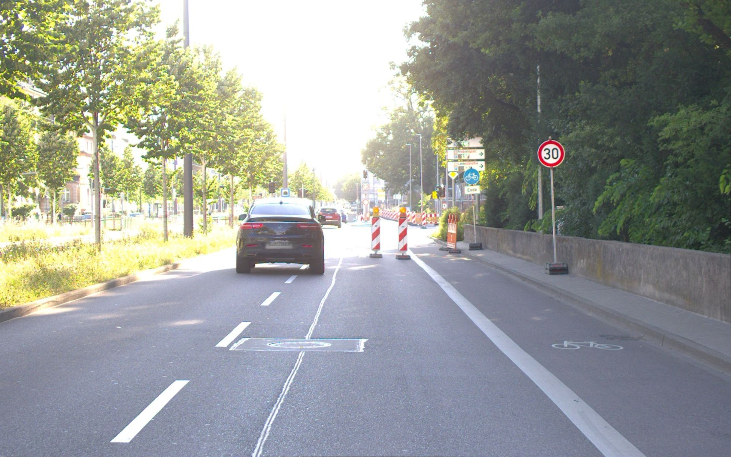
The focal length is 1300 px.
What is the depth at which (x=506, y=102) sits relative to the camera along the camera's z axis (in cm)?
4294

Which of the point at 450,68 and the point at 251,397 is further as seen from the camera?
the point at 450,68

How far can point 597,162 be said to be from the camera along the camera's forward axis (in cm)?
3045

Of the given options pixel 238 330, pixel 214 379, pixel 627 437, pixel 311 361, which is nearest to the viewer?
pixel 627 437

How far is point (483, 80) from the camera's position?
41362mm

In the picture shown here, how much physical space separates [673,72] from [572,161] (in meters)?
5.02

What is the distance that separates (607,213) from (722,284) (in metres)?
12.3

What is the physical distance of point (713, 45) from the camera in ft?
78.4

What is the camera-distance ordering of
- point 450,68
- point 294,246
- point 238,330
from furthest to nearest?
point 450,68 > point 294,246 > point 238,330

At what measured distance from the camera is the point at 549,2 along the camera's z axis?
105ft

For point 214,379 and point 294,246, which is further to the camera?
point 294,246

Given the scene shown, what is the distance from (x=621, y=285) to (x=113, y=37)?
13.0 m

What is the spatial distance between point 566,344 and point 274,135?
150 feet

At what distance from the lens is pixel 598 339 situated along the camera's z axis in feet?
51.9

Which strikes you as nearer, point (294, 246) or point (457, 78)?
point (294, 246)

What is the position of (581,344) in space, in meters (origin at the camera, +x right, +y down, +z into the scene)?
(2.57, 1.40, 15.29)

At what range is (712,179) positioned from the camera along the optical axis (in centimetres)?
2101

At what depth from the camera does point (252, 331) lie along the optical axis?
16249mm

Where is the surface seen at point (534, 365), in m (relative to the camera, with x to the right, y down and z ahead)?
(1.72, 1.41, 13.10)

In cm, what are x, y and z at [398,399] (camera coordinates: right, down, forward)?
(29, 142, 1060)

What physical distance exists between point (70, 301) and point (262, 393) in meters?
9.48

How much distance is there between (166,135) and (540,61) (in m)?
12.0

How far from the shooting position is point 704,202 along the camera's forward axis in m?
21.1
